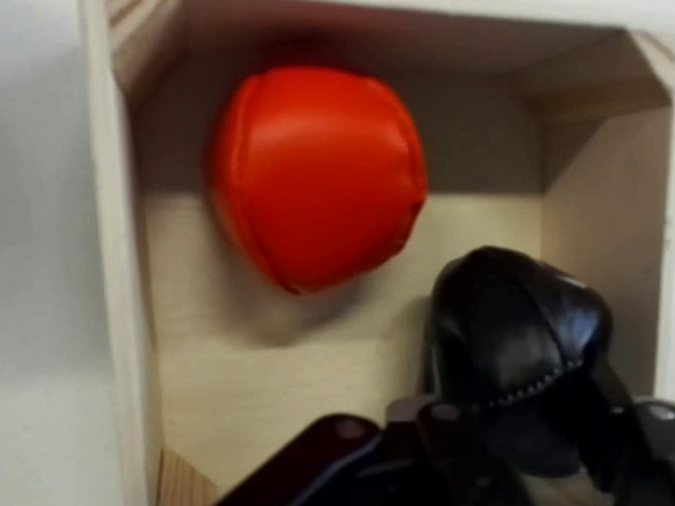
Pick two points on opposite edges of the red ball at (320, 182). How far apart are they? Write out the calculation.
Actual size ≈ 5.2 cm
Edges: (272, 68), (359, 275)
Size in the image = sqrt((359 - 272)^2 + (275 - 68)^2) = 225 px
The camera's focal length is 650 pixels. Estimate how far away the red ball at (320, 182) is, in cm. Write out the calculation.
Depth = focal length * actual size / size in the image = 650 * 5.2 / 225 = 15.0 cm
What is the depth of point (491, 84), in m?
0.200
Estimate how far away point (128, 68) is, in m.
0.122
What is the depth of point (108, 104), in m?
0.114
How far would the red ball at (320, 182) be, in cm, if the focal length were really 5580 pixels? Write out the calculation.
Depth = focal length * actual size / size in the image = 5580 * 5.2 / 225 = 129.0 cm
